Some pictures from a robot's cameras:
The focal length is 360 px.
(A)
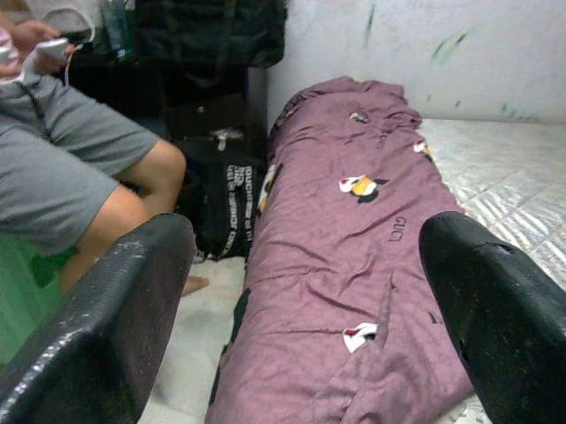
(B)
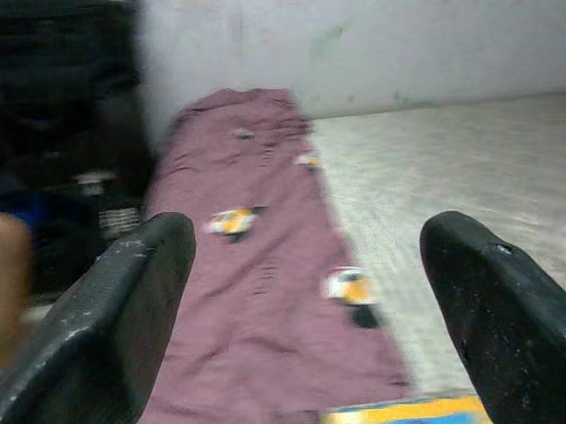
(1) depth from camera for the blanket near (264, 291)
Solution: Around 57.8 centimeters
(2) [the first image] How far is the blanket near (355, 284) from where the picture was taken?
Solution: Around 58.3 centimeters
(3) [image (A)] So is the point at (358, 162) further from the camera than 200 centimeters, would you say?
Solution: No
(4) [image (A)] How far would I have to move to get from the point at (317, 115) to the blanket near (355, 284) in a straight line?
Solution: Around 77.7 centimeters
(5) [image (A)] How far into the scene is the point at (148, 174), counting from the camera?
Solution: Around 87.9 centimeters
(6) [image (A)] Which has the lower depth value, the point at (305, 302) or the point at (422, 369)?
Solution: The point at (422, 369)
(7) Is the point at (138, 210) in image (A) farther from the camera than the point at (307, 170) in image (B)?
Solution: No
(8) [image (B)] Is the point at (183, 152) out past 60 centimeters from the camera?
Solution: Yes
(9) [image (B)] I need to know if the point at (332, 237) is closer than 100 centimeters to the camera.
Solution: Yes
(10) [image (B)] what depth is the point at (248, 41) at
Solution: Around 121.3 centimeters
